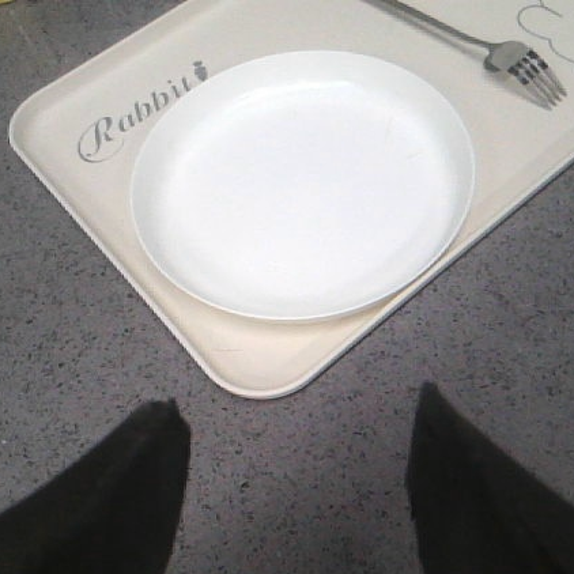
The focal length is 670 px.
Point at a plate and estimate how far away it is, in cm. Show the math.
Location: (305, 182)
Edges: (131, 186), (472, 186)
Span in the image = 472 - 131 = 341 px
Real span ≈ 18.3 cm
Depth = focal length · real span / span in the image = 670 · 18.3 / 341 = 36.0 cm
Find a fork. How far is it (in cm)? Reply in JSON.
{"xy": [513, 57], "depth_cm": 40.4}
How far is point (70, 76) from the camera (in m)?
0.430
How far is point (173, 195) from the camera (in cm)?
37.7
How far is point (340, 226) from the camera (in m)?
0.355
